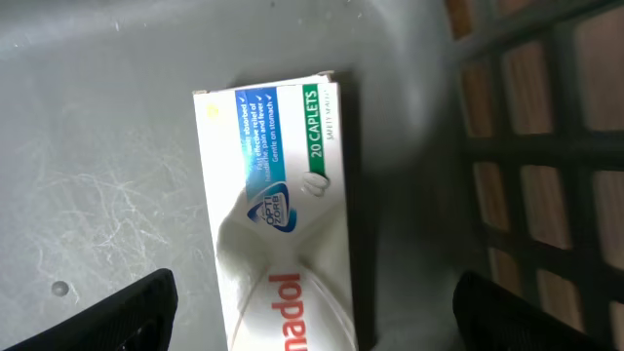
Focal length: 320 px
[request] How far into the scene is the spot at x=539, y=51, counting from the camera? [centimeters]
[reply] 9.3
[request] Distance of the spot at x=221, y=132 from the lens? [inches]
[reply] 4.2
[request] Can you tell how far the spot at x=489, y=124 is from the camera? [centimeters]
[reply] 12.0
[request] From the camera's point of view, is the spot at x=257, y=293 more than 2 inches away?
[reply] yes
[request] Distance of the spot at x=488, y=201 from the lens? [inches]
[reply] 5.1
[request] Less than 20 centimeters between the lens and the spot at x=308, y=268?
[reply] yes
